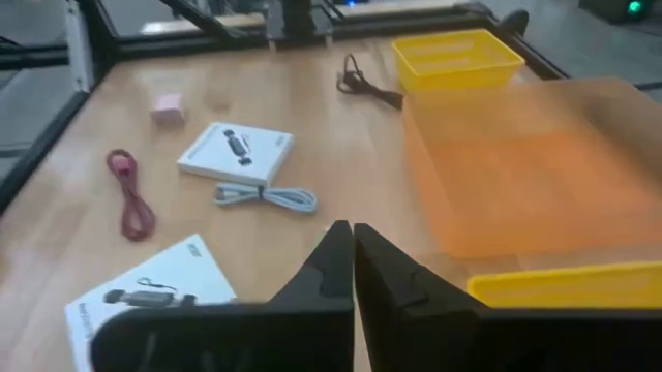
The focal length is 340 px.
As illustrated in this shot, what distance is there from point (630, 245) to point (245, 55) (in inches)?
23.75

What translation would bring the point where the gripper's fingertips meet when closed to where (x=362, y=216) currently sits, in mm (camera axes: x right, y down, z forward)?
(21, 13, 234)

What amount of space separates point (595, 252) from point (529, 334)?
0.343 metres

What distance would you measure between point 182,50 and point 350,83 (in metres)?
0.335

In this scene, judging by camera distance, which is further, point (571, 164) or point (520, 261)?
point (571, 164)

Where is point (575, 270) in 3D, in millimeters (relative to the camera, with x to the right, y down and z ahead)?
(175, 61, 240)

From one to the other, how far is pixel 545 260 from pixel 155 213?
15.05 inches

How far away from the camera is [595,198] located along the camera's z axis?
1.131ft

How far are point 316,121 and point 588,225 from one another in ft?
1.053

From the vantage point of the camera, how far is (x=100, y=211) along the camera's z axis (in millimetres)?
360

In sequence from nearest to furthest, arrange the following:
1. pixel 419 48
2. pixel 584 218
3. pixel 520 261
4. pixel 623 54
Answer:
pixel 584 218, pixel 520 261, pixel 419 48, pixel 623 54

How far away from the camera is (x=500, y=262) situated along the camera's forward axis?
29.8cm

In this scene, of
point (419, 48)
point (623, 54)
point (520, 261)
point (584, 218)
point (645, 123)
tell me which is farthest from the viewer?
point (623, 54)

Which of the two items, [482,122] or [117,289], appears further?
[482,122]

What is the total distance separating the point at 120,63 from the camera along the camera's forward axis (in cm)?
61.3

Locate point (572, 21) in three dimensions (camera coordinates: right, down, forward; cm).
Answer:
(204.4, -139.3, 283.3)

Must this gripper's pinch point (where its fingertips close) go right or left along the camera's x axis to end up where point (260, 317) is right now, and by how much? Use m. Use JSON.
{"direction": "left", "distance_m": 0.018}

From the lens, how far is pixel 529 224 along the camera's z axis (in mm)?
269

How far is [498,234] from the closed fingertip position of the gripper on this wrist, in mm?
210

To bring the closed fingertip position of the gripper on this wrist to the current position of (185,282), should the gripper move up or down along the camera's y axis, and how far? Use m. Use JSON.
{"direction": "down", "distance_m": 0.063}

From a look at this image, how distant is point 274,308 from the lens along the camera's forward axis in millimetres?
37

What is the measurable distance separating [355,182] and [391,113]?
145 mm

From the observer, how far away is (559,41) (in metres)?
2.559

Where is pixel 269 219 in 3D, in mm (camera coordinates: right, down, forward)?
(-63, 35, 344)

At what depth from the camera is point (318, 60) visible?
58.8cm

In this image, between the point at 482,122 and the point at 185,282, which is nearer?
the point at 185,282

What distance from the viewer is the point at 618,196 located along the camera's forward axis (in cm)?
34.6
